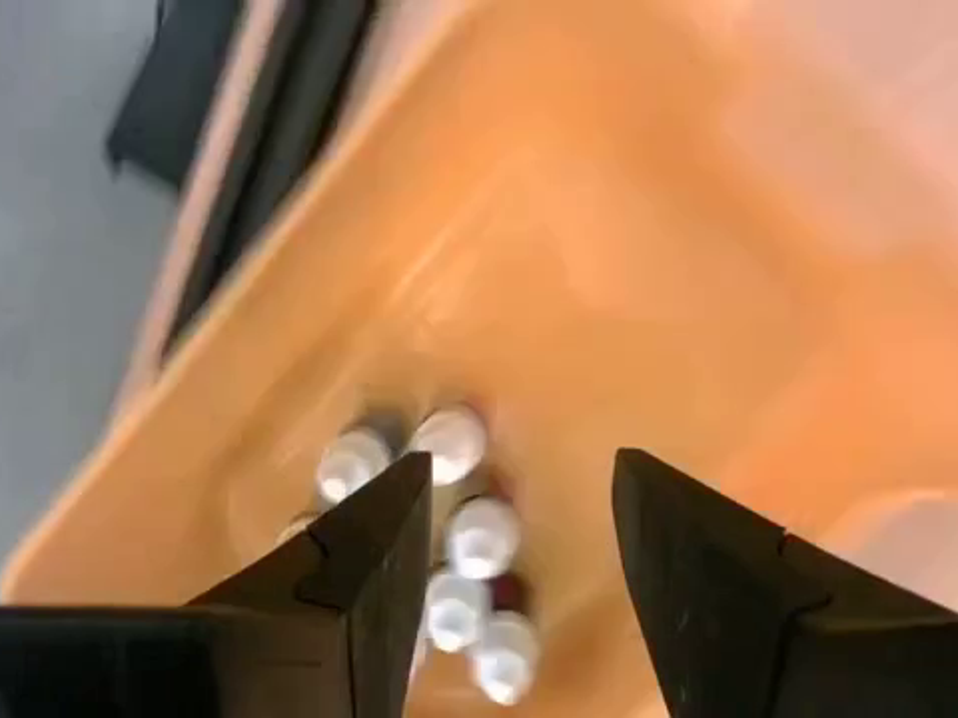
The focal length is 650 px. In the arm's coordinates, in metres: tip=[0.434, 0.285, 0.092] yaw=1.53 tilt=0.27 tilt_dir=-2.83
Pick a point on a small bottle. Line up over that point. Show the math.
Small bottle: at (450, 435)
Where the gripper would land: (533, 400)
Gap right in the image ≈ -0.023 m
Gap up in the image ≈ -0.007 m
Image right, in the arm's axes = (cos(yaw), sin(yaw)) = (cos(1.53), sin(1.53)) = (0.041, 0.999)
Image up, in the arm's axes = (-sin(yaw), cos(yaw)) = (-0.999, 0.041)
Move = gap right × image right + gap up × image up = -0.023 × (0.041, 0.999) + (-0.007) × (-0.999, 0.041) = (0.006, -0.023) m
Target = tip + move = (0.434, 0.285) + (0.006, -0.023) = (0.440, 0.262) m
Distance to move = √(0.006² + (-0.023)²) = 0.024 m
Lined up before moving (within 0.02 m)? 0.024 ≥ 0.02, so no
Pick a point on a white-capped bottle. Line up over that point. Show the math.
White-capped bottle: at (458, 597)
Where the gripper would land: (533, 400)
Gap right in the image ≈ -0.019 m
Gap up in the image ≈ -0.048 m
Image right, in the arm's axes = (cos(yaw), sin(yaw)) = (cos(1.53), sin(1.53)) = (0.041, 0.999)
Image up, in the arm's axes = (-sin(yaw), cos(yaw)) = (-0.999, 0.041)
Move = gap right × image right + gap up × image up = -0.019 × (0.041, 0.999) + (-0.048) × (-0.999, 0.041) = (0.047, -0.021) m
Target = tip + move = (0.434, 0.285) + (0.047, -0.021) = (0.481, 0.264) m
Distance to move = √(0.047² + (-0.021)²) = 0.051 m
Lined up before moving (within 0.02 m)? 0.051 ≥ 0.02, so no
